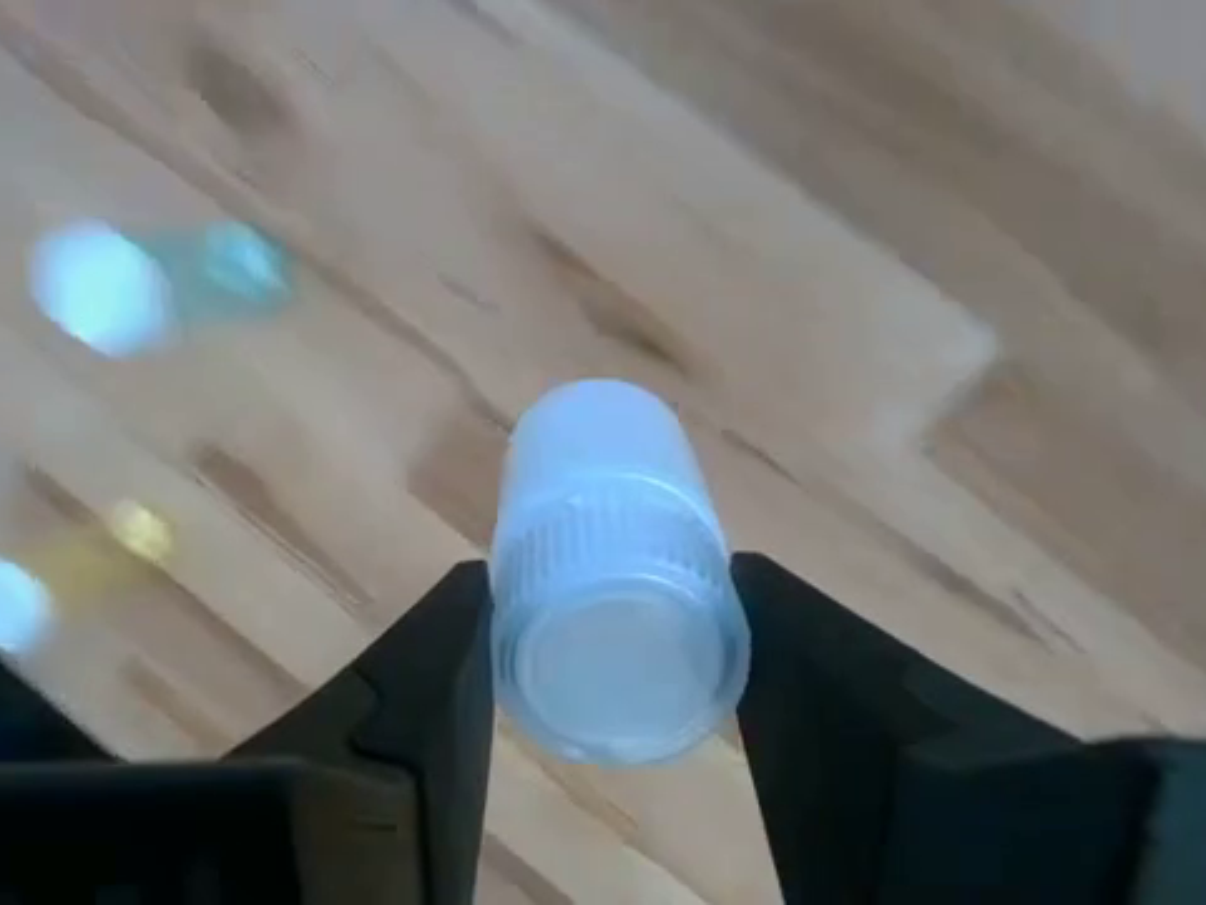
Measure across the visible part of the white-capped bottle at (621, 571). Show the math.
Actual size ≈ 2.9 cm
Opposite edges: (491, 576), (729, 567)
Size in pixels = √((729 - 491)² + (576 - 567)²) = 238 px
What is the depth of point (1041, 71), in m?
0.172
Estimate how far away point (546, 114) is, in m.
0.203
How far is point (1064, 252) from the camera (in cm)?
18.1
